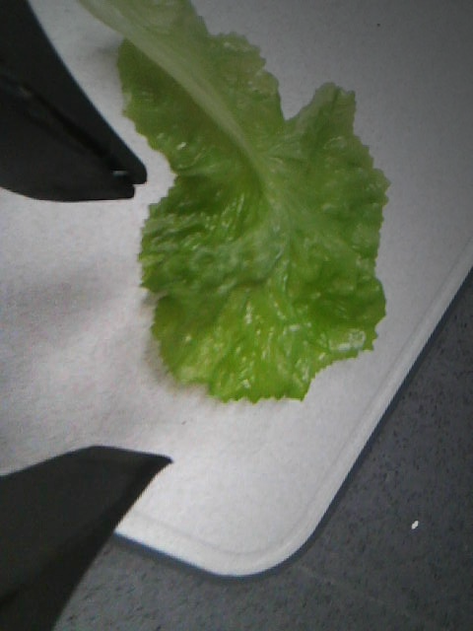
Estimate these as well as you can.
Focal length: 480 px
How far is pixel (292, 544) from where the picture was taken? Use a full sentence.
Relative to the camera, pixel (292, 544) sits at a depth of 23 cm.

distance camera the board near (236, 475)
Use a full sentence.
The picture puts the board near (236, 475) at a depth of 22 cm.

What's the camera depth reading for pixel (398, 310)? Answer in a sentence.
The distance between the camera and pixel (398, 310) comes out to 24 cm.

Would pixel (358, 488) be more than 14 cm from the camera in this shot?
Yes.

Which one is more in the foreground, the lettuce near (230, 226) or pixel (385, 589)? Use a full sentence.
Of pixel (385, 589) and the lettuce near (230, 226), the one nearer the lens is the lettuce near (230, 226).

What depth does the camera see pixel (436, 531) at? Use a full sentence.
The estimated depth of pixel (436, 531) from the camera is 27 cm.

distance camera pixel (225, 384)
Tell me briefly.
Looking through the camera, pixel (225, 384) is about 19 cm away.

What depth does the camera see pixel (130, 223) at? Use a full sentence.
In this image, the depth of pixel (130, 223) is roughly 19 cm.

